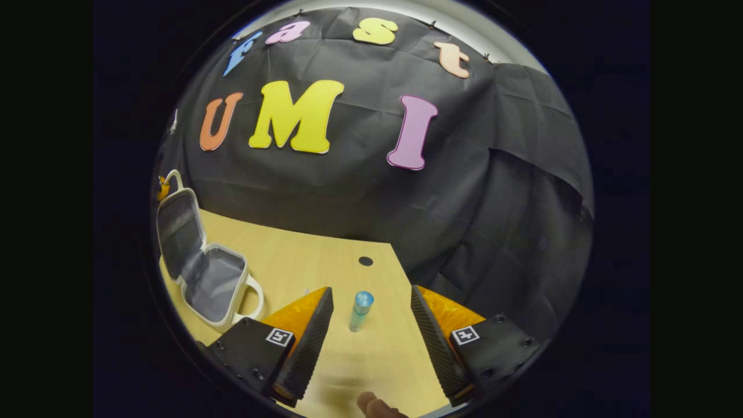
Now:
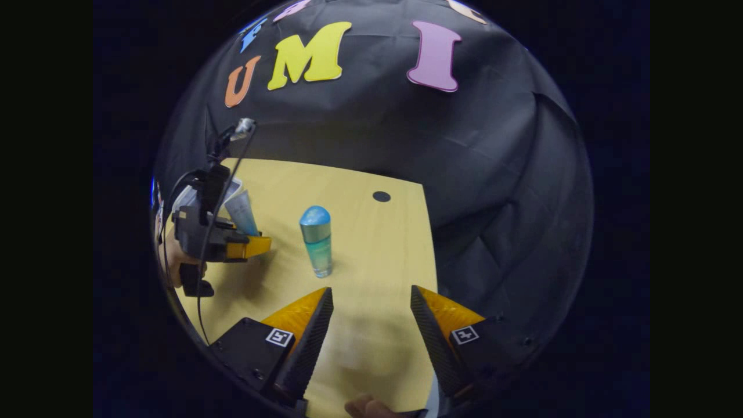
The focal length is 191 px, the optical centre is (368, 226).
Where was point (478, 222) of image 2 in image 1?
[437, 264]
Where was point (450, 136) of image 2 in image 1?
[415, 203]
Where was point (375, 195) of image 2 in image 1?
[360, 260]
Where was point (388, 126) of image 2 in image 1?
[366, 198]
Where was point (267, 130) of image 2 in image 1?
[249, 193]
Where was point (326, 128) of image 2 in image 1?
[309, 199]
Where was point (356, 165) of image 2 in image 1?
[336, 232]
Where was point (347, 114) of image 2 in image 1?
[330, 187]
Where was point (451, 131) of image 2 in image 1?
[416, 199]
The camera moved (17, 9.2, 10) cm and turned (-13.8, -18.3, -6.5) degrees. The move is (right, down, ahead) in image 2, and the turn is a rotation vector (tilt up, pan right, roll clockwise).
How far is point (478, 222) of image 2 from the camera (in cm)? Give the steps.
Match in image 1: (437, 264)
Lens distortion: too large to triangulate
Estimated depth ≈ 75.0 cm
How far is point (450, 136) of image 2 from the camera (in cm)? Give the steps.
Match in image 1: (415, 203)
Lens distortion: too large to triangulate
Estimated depth ≈ 51.7 cm
